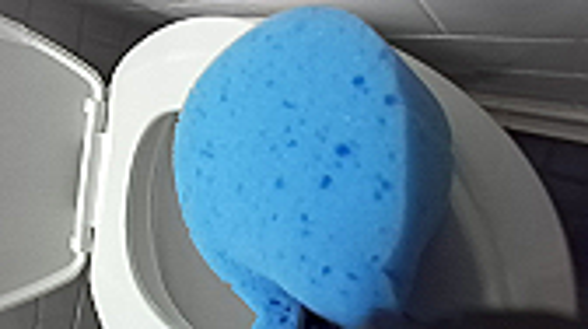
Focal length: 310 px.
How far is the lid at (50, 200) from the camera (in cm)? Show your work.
True size ≈ 31.0 cm
Endpoints: (50, 43), (50, 288)
Size in the image = 288 - 43 = 245 px
Distance = focal length · true size / size in the image = 310 · 31.0 / 245 = 39.2 cm
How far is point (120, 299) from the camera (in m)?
0.352
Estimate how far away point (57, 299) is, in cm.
70.1
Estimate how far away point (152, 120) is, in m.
0.348
